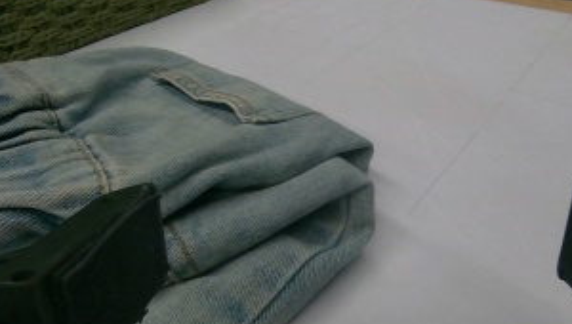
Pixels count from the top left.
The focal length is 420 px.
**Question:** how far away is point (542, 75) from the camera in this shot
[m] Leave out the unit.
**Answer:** 0.266

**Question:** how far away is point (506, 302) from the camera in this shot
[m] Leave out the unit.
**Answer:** 0.145

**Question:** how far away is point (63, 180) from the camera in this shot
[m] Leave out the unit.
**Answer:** 0.139

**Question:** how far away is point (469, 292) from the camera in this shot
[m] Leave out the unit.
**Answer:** 0.150

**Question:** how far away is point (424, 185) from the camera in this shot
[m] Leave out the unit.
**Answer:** 0.199

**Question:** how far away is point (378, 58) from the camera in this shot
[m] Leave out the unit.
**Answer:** 0.309

